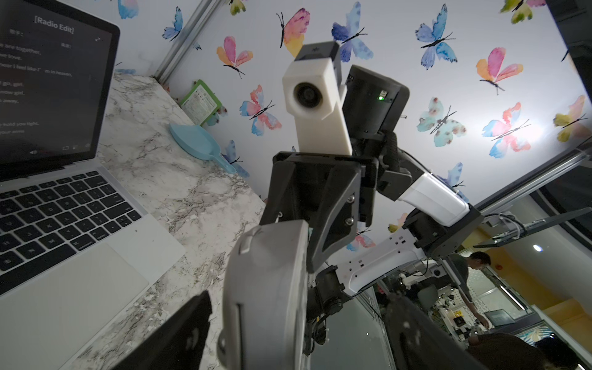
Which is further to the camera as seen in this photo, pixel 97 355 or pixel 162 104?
pixel 162 104

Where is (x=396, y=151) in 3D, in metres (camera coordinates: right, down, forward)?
(0.111, -0.039, 0.235)

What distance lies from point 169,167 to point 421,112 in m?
0.736

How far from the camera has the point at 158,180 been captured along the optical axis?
0.450 m

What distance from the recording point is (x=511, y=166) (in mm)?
659

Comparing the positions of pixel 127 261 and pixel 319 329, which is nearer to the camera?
pixel 127 261

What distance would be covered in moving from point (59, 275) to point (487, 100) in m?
0.984

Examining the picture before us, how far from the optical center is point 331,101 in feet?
0.423

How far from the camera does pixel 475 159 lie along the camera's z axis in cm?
67.0

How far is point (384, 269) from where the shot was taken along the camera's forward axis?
453 mm

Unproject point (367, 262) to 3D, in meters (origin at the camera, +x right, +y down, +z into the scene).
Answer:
(0.156, 0.157, 0.474)

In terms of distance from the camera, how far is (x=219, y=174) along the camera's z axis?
2.109ft

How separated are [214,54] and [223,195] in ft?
1.469

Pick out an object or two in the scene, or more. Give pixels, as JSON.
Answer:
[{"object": "grey computer mouse", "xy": [266, 288]}]

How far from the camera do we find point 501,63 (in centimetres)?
58.4

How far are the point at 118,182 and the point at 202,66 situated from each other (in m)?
0.502

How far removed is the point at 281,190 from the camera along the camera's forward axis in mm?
154

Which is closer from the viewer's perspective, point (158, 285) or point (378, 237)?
point (158, 285)
